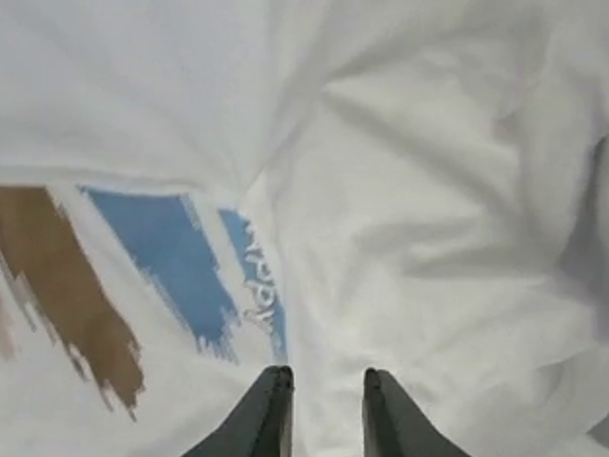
Looking at point 203,267 and point 415,139, the camera sits closer to point 415,139.
Seen from the camera, point 242,382 lies at a depth of 0.32 m.
Measured from the camera, point 16,222 is 0.32 m away.
In the comparison between point 421,28 and point 214,109, the closer to the camera is point 421,28.
From the lens, point 335,234 is about 0.28 m away.
